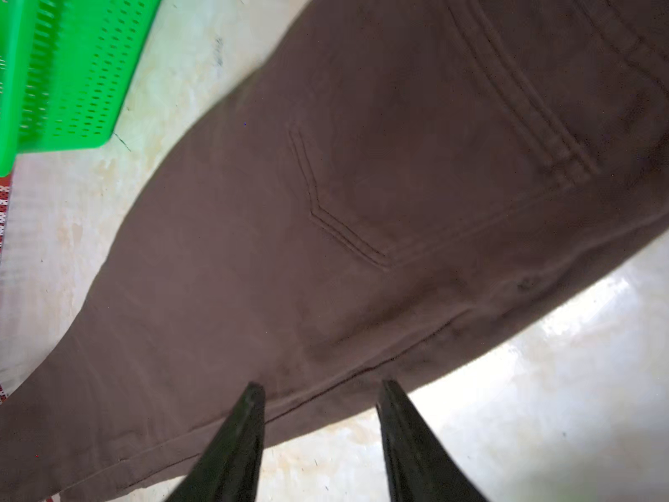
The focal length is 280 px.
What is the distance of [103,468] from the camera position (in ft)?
1.293

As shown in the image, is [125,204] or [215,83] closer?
[215,83]

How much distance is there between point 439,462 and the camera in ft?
0.211

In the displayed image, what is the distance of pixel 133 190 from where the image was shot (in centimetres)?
31.0

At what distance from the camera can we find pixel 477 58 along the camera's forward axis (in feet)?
0.459

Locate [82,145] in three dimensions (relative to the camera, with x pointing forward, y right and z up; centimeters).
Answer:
(27.7, -26.6, 10.3)

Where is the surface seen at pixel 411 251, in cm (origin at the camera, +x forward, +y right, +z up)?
(17.9, 4.7, 0.0)

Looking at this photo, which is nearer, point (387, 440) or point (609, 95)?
point (387, 440)

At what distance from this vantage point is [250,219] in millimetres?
226

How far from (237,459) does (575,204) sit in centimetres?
16.7

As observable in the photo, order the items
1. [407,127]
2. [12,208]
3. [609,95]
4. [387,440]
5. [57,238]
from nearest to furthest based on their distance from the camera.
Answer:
[387,440] < [609,95] < [407,127] < [57,238] < [12,208]

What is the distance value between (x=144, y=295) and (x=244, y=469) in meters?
0.295

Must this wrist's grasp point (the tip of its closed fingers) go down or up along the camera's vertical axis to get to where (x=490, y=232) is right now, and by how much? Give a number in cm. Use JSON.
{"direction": "up", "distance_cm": 5.9}

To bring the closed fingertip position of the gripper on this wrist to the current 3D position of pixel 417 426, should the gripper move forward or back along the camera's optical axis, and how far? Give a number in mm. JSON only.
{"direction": "back", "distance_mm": 21}

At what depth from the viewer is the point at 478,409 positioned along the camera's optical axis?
186 mm

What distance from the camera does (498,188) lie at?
0.148 m

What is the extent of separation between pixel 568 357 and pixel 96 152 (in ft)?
1.611

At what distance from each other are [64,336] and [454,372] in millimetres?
549

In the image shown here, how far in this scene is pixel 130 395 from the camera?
344mm

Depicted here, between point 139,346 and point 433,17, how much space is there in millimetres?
398

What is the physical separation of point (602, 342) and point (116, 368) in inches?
18.86

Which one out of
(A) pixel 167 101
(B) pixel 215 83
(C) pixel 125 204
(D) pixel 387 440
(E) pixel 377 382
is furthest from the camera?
(C) pixel 125 204

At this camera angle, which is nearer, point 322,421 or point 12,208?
point 322,421

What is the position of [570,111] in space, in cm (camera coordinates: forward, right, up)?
(12.9, 10.2, 5.7)

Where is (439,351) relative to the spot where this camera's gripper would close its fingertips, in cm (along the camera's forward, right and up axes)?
(9.3, 7.3, -1.1)

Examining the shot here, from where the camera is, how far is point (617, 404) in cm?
15.8

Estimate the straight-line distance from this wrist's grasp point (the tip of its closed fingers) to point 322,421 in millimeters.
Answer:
154
